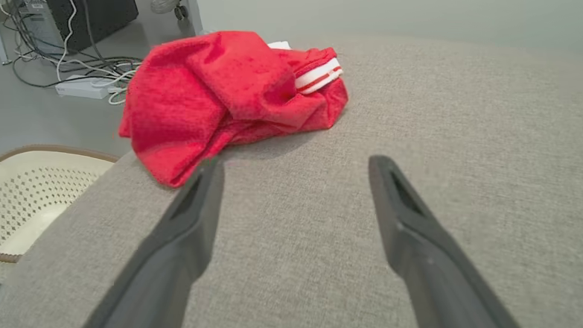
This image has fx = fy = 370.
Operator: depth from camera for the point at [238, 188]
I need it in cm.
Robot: 26 centimeters
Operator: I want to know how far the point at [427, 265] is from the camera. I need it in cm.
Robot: 7 centimeters
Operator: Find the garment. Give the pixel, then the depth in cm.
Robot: [229, 94], 26 centimeters
